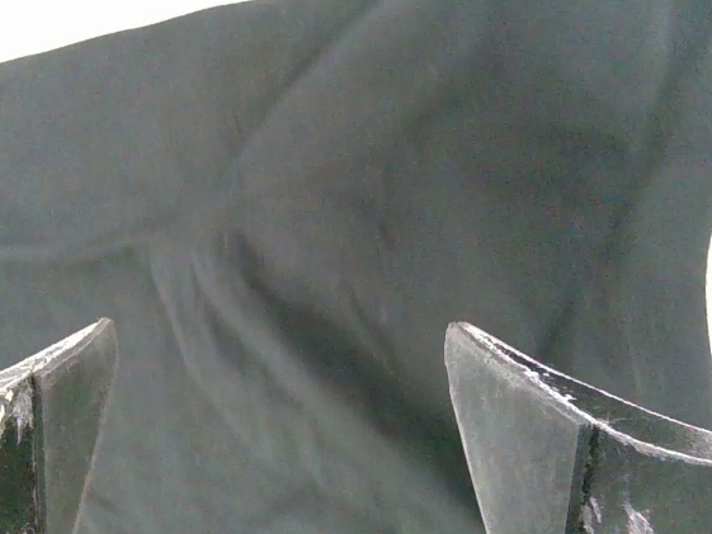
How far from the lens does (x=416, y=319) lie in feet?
0.761

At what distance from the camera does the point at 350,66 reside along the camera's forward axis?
225mm

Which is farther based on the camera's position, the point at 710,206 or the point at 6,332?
the point at 6,332

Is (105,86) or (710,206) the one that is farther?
(105,86)

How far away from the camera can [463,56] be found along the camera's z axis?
207mm

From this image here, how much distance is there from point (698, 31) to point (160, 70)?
0.221m

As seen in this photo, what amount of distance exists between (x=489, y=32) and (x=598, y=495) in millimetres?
169

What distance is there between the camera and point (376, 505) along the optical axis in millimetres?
255

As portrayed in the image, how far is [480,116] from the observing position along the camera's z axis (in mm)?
209

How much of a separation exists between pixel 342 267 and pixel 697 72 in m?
0.141

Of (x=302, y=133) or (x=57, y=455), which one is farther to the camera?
(x=302, y=133)

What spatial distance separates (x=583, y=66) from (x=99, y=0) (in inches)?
9.31

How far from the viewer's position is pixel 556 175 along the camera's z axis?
0.664 feet

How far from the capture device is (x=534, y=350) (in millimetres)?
216

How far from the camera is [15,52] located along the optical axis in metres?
0.303

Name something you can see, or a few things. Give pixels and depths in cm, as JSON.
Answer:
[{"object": "black t-shirt", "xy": [290, 179], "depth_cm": 24.4}]

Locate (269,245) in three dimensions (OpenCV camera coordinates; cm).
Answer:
(-4.1, -1.0, 25.4)

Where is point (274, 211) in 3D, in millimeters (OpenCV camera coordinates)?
(-38, -26, 250)
